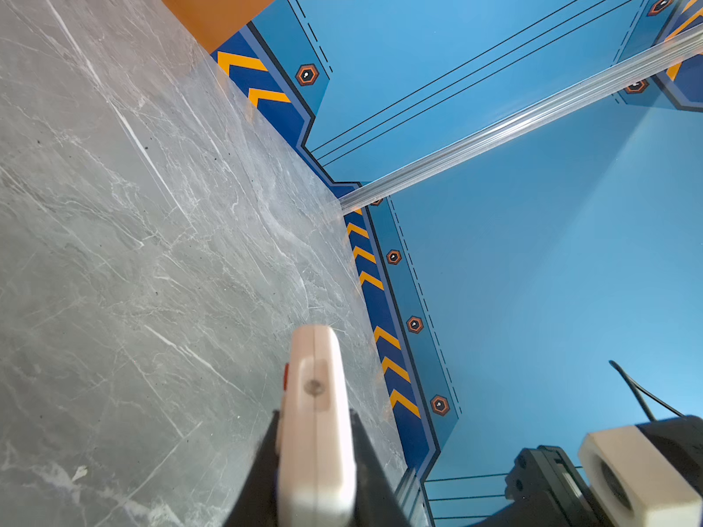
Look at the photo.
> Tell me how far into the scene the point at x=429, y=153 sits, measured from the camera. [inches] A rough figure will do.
Depth: 36 inches.
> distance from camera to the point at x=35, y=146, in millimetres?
It's 177 millimetres away.
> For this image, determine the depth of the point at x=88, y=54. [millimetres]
About 237 millimetres.
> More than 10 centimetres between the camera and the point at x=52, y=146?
Yes.
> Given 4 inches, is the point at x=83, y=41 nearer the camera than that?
No.
